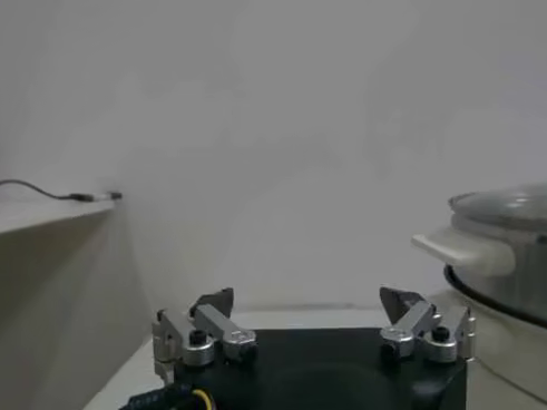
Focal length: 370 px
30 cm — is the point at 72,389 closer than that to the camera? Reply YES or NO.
NO
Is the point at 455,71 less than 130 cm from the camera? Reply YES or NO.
YES
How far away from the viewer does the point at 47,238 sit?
about 67.5 cm
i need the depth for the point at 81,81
about 64.6 cm
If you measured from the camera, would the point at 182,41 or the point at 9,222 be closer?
the point at 9,222
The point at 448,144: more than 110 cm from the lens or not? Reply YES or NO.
NO
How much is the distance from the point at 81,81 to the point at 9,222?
about 31.0 cm
